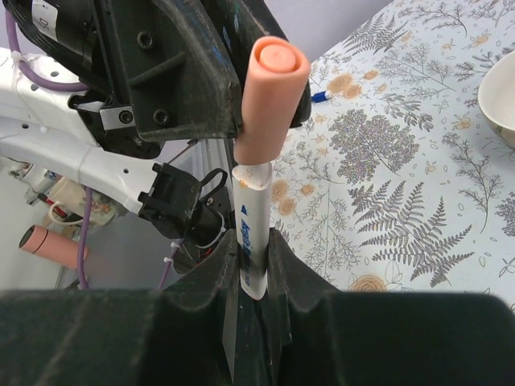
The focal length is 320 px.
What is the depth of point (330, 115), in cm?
51.1
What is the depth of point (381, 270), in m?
0.331
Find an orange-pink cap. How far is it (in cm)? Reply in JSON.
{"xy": [278, 72], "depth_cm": 5.8}
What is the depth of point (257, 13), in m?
0.085
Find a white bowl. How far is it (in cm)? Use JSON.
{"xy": [496, 94], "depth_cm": 30.5}
